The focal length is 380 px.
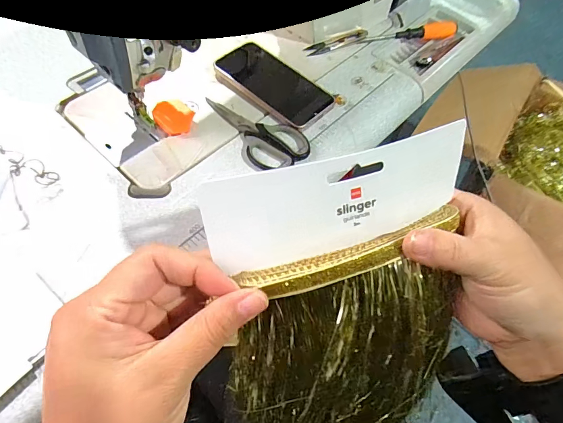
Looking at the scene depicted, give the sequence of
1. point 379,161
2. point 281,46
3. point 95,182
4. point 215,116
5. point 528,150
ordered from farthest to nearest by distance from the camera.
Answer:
1. point 528,150
2. point 281,46
3. point 215,116
4. point 95,182
5. point 379,161

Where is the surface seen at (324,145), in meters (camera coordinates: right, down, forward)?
(0.050, -0.077, 0.443)

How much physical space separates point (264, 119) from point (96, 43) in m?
0.193

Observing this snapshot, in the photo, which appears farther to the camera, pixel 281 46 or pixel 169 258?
pixel 281 46

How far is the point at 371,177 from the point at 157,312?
13.5 centimetres

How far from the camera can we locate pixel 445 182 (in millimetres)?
237

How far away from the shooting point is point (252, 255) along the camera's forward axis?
20.1 centimetres

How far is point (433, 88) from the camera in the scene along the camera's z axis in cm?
54.5

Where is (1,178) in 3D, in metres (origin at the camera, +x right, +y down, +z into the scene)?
(-0.280, -0.033, 0.378)

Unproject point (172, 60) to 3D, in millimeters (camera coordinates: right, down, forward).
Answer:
(-114, -158, 394)

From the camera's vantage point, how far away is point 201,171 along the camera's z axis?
41.1 centimetres

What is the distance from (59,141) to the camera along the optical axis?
416 mm

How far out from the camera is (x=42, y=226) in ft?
1.167

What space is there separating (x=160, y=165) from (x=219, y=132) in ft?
0.260

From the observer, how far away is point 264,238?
0.200 metres

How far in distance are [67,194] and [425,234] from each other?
1.123 ft

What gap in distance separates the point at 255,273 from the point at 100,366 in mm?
82

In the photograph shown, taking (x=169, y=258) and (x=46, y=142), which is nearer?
(x=169, y=258)

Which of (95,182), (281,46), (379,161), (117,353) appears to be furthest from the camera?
(281,46)

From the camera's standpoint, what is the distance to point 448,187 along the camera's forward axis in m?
0.240

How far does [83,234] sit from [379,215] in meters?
0.286

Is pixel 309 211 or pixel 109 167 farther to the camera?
pixel 109 167

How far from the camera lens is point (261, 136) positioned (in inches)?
17.10
